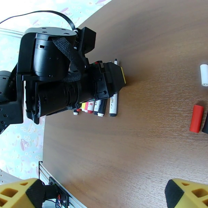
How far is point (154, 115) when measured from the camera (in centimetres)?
24.1

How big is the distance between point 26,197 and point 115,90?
21.7 cm

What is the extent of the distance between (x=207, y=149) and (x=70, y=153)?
40.7cm

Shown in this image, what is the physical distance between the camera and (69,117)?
0.49m

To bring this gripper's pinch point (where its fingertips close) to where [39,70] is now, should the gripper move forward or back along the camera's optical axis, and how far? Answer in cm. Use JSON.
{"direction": "forward", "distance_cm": 6.5}

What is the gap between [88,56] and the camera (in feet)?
1.53

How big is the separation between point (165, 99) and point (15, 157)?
78.7 cm

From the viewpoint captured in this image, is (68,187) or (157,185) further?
(68,187)

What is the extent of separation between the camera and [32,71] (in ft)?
0.51

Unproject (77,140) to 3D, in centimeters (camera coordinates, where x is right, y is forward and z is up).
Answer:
(-8.1, 42.6, -10.9)

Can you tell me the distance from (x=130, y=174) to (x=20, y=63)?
0.26 metres

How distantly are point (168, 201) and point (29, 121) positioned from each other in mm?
791

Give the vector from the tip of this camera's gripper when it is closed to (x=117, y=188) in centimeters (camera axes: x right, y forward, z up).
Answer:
(2.4, 18.3, -12.5)

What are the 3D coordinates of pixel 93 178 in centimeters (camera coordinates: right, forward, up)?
(-3.0, 33.9, -19.3)

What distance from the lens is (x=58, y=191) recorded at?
0.46 metres

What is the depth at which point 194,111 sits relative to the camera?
17.3 centimetres

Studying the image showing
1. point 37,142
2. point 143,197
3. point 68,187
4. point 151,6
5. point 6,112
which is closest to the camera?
point 6,112

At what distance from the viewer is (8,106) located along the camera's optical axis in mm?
147

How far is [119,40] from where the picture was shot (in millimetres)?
354

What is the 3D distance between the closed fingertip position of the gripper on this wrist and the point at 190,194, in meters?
0.05

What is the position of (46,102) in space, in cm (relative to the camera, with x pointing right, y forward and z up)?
(-7.4, 17.4, 0.3)

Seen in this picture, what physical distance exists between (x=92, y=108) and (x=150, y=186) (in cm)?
23.7

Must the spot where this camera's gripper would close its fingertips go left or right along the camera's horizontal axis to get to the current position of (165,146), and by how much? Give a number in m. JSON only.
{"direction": "right", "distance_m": 0.095}

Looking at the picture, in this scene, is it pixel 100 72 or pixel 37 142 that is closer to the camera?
pixel 100 72

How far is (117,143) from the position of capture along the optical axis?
0.971 feet

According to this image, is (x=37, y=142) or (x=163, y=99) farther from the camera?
(x=37, y=142)

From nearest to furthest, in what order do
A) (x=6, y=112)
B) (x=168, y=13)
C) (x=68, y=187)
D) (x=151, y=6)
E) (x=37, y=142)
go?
1. (x=6, y=112)
2. (x=168, y=13)
3. (x=151, y=6)
4. (x=68, y=187)
5. (x=37, y=142)
